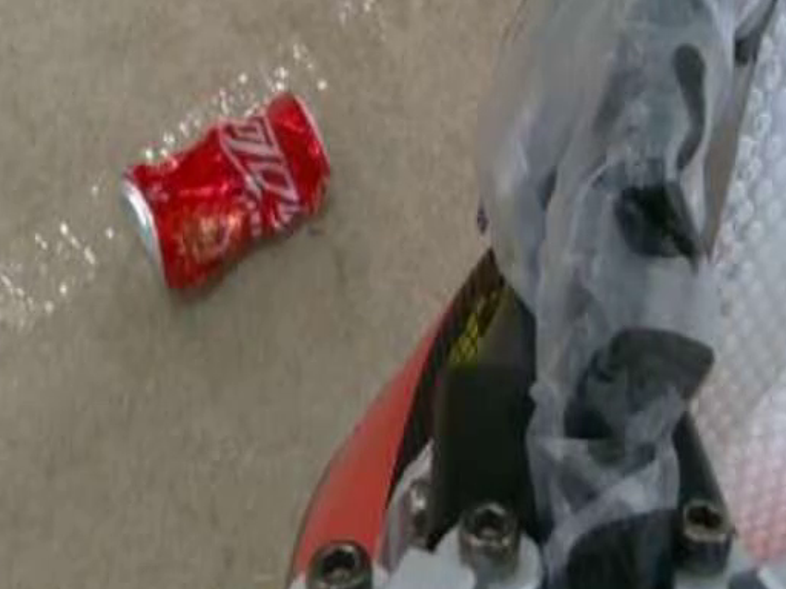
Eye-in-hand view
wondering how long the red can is Measured along its longest side, the red can is about 11.9 cm.
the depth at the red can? The red can sits 48.0 cm from the camera.
